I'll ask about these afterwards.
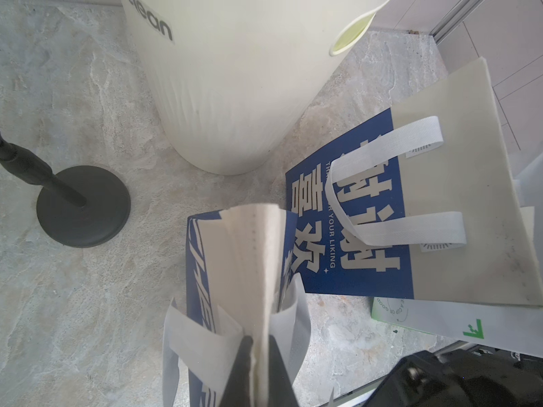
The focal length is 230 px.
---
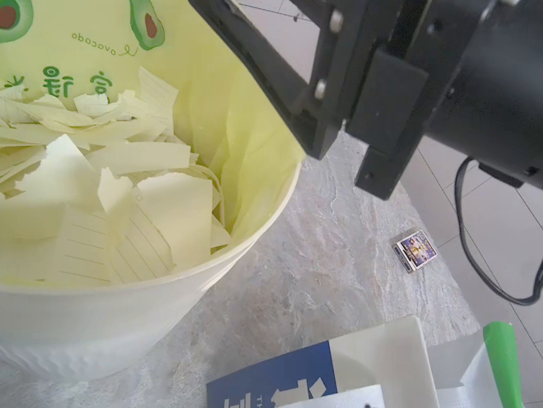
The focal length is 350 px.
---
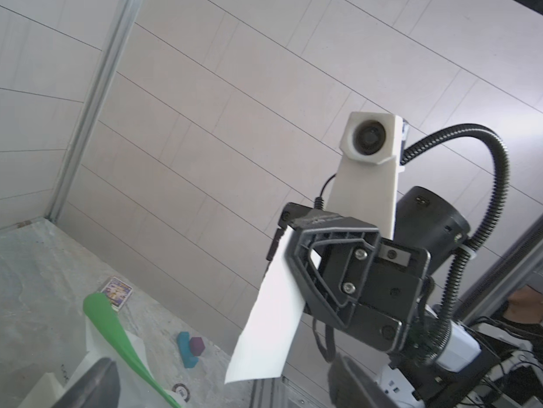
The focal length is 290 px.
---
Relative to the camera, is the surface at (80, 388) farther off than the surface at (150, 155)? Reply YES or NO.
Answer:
NO
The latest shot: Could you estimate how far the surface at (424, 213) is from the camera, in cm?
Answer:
29.2cm
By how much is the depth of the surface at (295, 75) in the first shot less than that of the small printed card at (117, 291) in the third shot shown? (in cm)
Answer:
46.6cm
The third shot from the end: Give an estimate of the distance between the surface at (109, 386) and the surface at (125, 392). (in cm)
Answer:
2.1cm
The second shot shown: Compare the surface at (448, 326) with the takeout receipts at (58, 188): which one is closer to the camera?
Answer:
The takeout receipts at (58, 188)
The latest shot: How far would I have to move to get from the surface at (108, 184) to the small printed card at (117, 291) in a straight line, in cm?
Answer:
27.1cm
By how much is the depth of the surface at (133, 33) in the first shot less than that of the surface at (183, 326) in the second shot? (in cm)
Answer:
22.1cm
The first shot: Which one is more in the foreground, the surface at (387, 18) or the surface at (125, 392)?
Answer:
The surface at (125, 392)
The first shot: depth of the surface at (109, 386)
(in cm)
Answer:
27.0cm
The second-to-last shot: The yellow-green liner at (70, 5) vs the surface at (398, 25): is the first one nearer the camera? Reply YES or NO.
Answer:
NO
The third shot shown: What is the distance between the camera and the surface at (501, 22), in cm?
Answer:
61.5cm
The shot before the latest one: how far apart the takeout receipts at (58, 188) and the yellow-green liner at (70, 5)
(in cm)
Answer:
14.6cm
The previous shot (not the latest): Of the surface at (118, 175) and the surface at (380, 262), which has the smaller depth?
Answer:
The surface at (118, 175)
